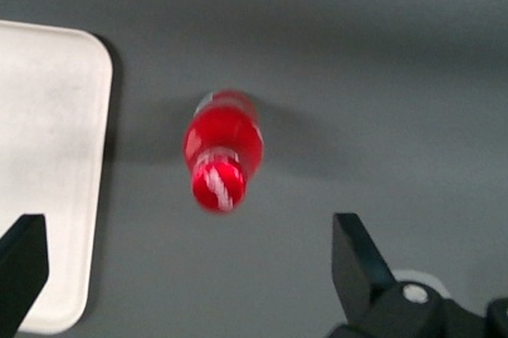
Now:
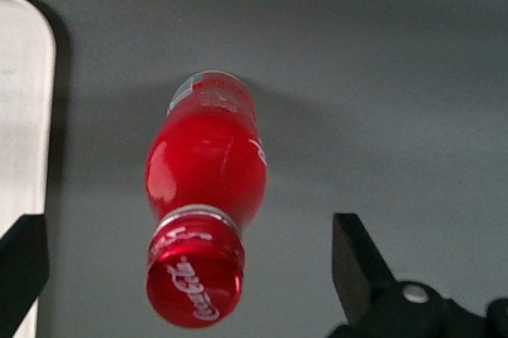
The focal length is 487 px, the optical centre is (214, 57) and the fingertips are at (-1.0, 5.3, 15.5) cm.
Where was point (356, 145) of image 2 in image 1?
[335, 146]
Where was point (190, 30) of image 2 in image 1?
[210, 58]
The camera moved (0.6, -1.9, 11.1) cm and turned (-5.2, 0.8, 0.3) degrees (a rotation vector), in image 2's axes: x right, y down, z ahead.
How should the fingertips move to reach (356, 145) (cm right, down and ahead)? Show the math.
Same point in image 1: (335, 146)
Lens distortion: small
With the camera's turn undone = (335, 146) rotated by (5.2, -0.8, -0.3) degrees = (327, 100)
Shift in y = 100 − 145 = -45 px
Pixels from centre = 100 − 57 = 43 px
Depth = (focal length × move down − pixels from centre × move ahead) ÷ shift = (487 × (-1.9) − 43 × 11.1) ÷ (-45) = (-925.3 − 477.3) ÷ (-45) = -1402.6 ÷ (-45) = 31.2 cm
Right of the camera = (x − centre x) × depth ÷ focal length = (356 − 214) × 31.2 ÷ 487 = 9.1 cm
Down from the camera = (y − centre y) × depth ÷ focal length = (145 − 57) × 31.2 ÷ 487 = 5.6 cm
Offset = (right, down, depth) − fingertips = (9.1, 5.6, 31.2) − (-1.0, 5.3, 15.5) = (10.1, 0.3, 15.7) cm
Between the fingers? no
